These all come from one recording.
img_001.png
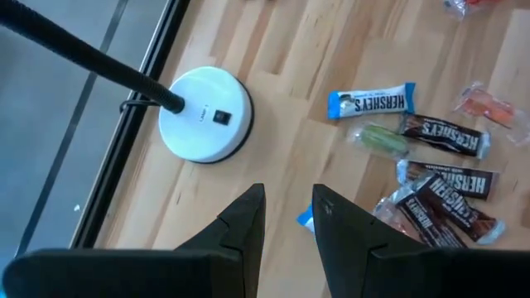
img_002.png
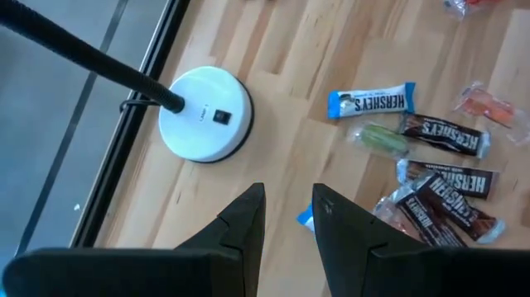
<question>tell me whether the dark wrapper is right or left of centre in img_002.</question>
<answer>Right.</answer>
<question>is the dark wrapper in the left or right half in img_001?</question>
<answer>Right.</answer>
